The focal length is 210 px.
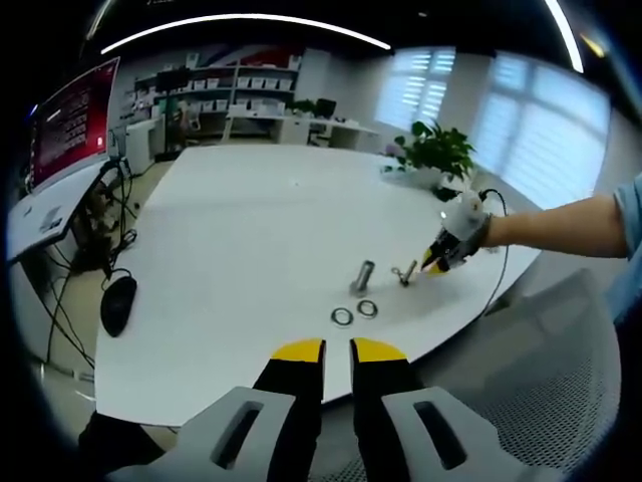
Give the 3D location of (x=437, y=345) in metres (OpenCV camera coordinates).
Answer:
(0.173, 0.171, 0.300)

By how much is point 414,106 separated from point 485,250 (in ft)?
11.68

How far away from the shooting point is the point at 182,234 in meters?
0.38

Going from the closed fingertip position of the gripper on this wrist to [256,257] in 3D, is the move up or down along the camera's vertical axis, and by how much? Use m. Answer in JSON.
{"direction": "up", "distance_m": 0.026}

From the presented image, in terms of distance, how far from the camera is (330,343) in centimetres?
27.8

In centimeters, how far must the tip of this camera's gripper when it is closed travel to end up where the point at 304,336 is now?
17.8

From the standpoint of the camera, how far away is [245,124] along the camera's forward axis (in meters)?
4.18

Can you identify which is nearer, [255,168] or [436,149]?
[255,168]

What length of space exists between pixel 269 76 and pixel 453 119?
14.129ft

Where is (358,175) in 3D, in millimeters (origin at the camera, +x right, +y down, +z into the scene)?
(101, -300, 887)

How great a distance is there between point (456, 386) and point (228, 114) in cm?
327.7

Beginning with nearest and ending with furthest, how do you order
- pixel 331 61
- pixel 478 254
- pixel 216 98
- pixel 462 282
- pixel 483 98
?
pixel 462 282, pixel 478 254, pixel 483 98, pixel 216 98, pixel 331 61

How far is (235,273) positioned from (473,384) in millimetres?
441

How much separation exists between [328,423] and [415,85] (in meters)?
4.35

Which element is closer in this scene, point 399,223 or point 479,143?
point 399,223

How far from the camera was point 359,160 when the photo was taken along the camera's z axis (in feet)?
3.67

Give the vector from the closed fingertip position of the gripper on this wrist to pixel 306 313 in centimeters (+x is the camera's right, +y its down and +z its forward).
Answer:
(-4.1, 5.5, 18.6)

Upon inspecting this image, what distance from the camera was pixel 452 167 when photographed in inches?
35.29

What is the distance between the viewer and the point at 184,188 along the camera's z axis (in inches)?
20.67

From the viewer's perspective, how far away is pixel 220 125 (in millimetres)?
4045

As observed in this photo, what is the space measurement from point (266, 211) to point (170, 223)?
252 mm

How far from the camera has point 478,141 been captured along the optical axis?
210.7 centimetres

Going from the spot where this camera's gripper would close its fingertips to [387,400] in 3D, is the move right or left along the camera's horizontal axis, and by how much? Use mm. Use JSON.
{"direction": "right", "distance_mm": 20}

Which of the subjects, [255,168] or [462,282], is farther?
[255,168]

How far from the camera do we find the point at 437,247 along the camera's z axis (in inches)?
15.21

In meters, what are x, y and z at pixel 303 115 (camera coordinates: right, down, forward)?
(-0.524, -2.113, 3.020)

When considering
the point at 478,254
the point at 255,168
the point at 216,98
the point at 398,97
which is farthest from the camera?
the point at 216,98
